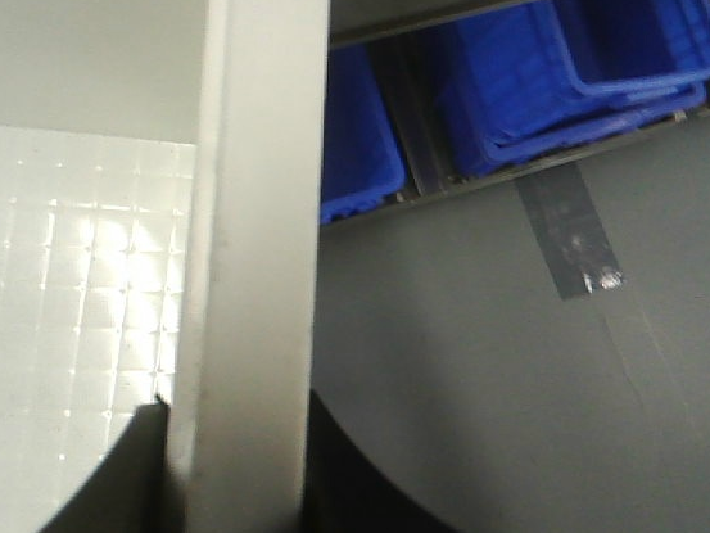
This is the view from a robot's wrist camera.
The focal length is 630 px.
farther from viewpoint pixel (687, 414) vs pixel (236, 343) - pixel (687, 414)
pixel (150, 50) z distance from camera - 25.2 cm
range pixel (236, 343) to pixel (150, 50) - 19.7 cm
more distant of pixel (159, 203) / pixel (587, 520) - pixel (587, 520)
